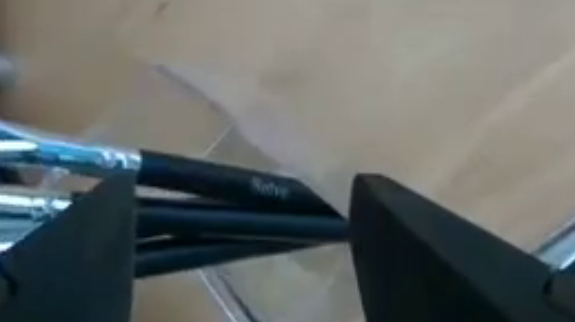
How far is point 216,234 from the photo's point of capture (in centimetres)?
16.4

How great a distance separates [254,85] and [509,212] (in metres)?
0.077

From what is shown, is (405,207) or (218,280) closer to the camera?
(405,207)

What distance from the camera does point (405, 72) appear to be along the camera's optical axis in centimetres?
20.9

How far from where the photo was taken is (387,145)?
21.0 centimetres

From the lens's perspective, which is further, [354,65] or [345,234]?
[354,65]

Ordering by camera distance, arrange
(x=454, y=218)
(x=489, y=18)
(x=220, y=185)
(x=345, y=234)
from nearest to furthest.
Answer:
(x=454, y=218)
(x=220, y=185)
(x=345, y=234)
(x=489, y=18)

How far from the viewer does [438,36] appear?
206 millimetres

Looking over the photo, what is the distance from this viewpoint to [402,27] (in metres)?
0.208

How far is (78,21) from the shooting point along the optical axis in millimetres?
229

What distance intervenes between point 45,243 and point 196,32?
6.03 inches

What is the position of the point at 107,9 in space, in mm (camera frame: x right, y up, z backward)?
(-59, 49, -227)

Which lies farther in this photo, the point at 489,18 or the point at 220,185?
the point at 489,18

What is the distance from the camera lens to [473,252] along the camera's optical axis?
0.084 metres

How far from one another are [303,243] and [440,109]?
5.8cm

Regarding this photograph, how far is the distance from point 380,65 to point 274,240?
0.215 feet

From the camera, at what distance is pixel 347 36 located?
0.211 metres

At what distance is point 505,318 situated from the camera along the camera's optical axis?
7.1 cm

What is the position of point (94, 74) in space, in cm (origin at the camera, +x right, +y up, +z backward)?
(-6.3, 2.8, -22.8)

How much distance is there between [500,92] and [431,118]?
0.019 meters

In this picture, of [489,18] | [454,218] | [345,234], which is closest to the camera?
[454,218]

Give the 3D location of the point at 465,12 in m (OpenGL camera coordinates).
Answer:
(0.048, 0.041, -0.205)

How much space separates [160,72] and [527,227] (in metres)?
0.112
